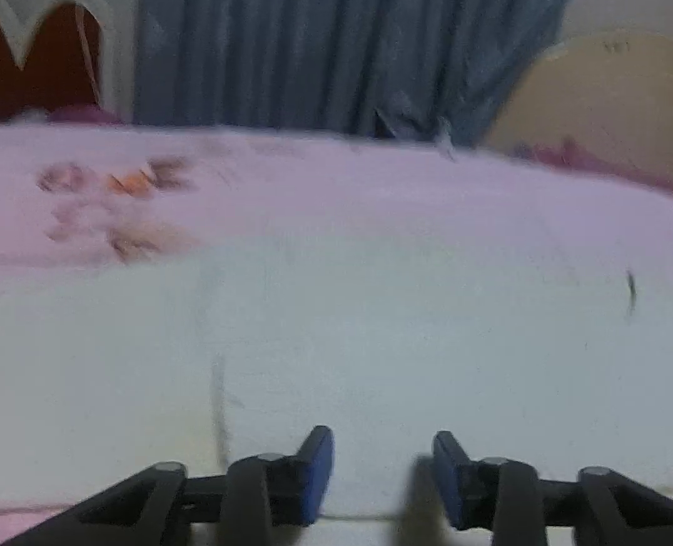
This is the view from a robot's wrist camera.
Q: For this image, determine the depth of the spot at pixel (134, 420). [inches]
A: 6.5 in
Q: For this image, determine the depth of the cream cloth @ (458, 343). [inches]
A: 8.7 in
Q: For this image, determine the depth of the spot at pixel (354, 531). [inches]
A: 5.3 in
Q: For this image, determine the depth of the spot at pixel (107, 370). [inches]
A: 7.3 in
Q: For this image, determine the depth of the spot at pixel (354, 333). [inches]
A: 8.6 in
Q: For this image, determine the depth of the spot at pixel (568, 181). [inches]
A: 18.2 in
Q: What is the depth value of the spot at pixel (538, 392)? [inches]
A: 7.8 in
